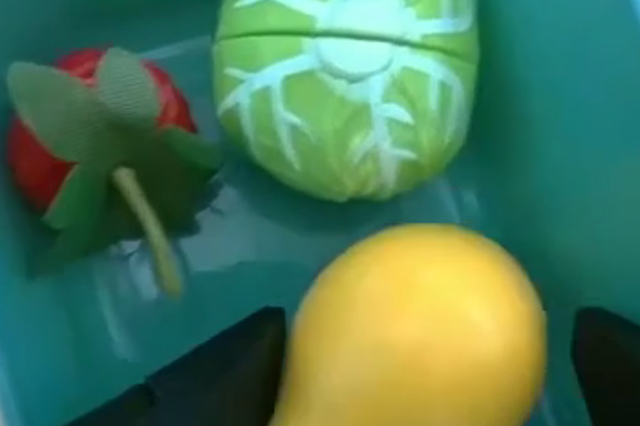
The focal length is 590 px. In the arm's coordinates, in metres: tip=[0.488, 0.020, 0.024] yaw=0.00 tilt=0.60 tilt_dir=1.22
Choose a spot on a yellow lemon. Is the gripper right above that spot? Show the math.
Yellow lemon: at (416, 350)
Where the gripper would land: (436, 339)
Offset right in the picture ≈ -0.010 m
Offset up in the picture ≈ -0.002 m
Picture right, in the arm's axes = (cos(yaw), sin(yaw)) = (cos(0.00), sin(0.00)) = (1.000, 0.000)
Picture up, in the arm's axes = (-sin(yaw), cos(yaw)) = (0.000, 1.000)
Move = offset right · picture right + offset up · picture up = -0.010 · (1.000, 0.000) + (-0.002) · (0.000, 1.000) = (-0.010, -0.002) m
Target = tip + move = (0.488, 0.020) + (-0.010, -0.002) = (0.478, 0.018) m
Distance to move = √((-0.010)² + (-0.002)²) = 0.010 m
Lined up (within 0.02 m)? 0.010 < 0.02, so yes
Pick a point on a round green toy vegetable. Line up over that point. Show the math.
Round green toy vegetable: at (346, 41)
Where the gripper would land: (436, 339)
Offset right in the picture ≈ -0.021 m
Offset up in the picture ≈ 0.045 m
Picture right, in the arm's axes = (cos(yaw), sin(yaw)) = (cos(0.00), sin(0.00)) = (1.000, 0.000)
Picture up, in the arm's axes = (-sin(yaw), cos(yaw)) = (0.000, 1.000)
Move = offset right · picture right + offset up · picture up = -0.021 · (1.000, 0.000) + 0.045 · (0.000, 1.000) = (-0.021, 0.045) m
Target = tip + move = (0.488, 0.020) + (-0.021, 0.045) = (0.467, 0.065) m
Distance to move = √((-0.021)² + 0.045²) = 0.050 m
Lined up before moving (within 0.02 m)? 0.050 ≥ 0.02, so no
